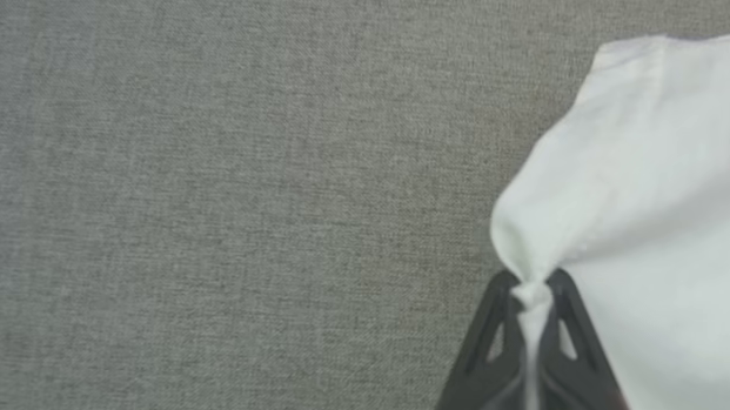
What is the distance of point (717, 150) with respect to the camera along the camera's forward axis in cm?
13.1

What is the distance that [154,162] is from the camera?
20.1 centimetres

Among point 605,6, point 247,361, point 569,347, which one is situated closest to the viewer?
point 569,347

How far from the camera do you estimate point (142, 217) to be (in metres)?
0.195

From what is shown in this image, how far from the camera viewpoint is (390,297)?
175 millimetres

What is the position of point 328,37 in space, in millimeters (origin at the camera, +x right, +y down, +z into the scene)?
(-11, -57, 209)

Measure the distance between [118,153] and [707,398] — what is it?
189 millimetres

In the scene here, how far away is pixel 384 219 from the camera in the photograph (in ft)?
0.601

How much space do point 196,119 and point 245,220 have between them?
0.128 feet

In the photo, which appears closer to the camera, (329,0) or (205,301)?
(205,301)

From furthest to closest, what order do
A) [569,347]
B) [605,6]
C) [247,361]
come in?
[605,6] > [247,361] > [569,347]

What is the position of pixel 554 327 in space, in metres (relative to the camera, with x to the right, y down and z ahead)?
(0.029, 0.019, 0.085)

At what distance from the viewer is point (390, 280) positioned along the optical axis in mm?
177

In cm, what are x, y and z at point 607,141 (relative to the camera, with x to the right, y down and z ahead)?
(5.6, -1.6, 12.8)

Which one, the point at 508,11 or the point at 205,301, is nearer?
the point at 205,301

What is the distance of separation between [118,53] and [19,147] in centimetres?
4.3

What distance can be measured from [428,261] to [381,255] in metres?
0.014

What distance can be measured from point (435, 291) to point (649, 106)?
82 millimetres

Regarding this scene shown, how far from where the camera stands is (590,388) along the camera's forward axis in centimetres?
7.1

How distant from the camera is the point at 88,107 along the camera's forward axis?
0.213 metres

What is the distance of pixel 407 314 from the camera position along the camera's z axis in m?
0.173

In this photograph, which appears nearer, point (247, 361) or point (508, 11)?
point (247, 361)

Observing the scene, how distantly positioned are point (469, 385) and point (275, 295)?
0.112m
